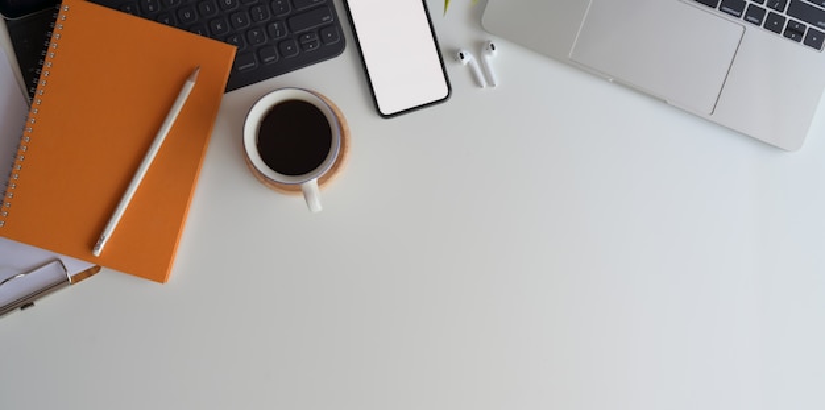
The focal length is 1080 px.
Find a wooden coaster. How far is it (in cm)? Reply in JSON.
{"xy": [323, 177], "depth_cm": 96.3}
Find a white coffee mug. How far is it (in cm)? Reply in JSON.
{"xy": [294, 141], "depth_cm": 94.5}
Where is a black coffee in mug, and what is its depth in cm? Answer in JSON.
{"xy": [294, 137], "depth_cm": 94.5}
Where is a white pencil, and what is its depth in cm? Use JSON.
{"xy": [146, 161], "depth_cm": 96.6}
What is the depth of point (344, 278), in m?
1.006
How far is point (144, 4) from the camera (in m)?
0.984
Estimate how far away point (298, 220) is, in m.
1.001
